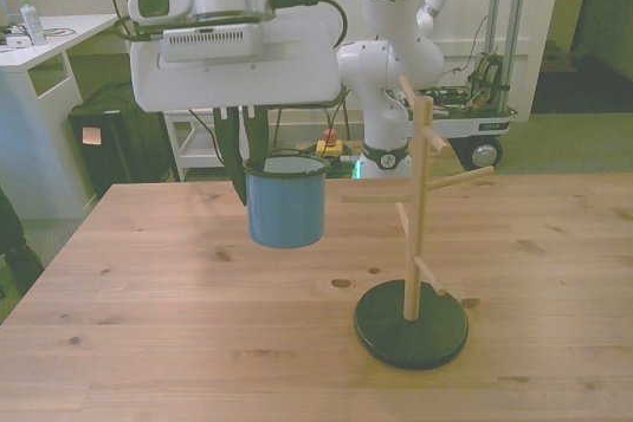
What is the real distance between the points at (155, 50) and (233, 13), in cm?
8.8
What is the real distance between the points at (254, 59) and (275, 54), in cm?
1.9
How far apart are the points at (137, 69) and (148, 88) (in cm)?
1.9
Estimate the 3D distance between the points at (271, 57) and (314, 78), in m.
0.043
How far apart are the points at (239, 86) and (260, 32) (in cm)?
5.2
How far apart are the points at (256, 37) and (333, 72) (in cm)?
7.7
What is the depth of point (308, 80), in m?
0.419
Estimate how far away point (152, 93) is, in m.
0.441
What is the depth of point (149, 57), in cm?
43.1
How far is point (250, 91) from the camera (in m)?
0.429
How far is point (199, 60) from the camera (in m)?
0.427
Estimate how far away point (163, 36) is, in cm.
41.8
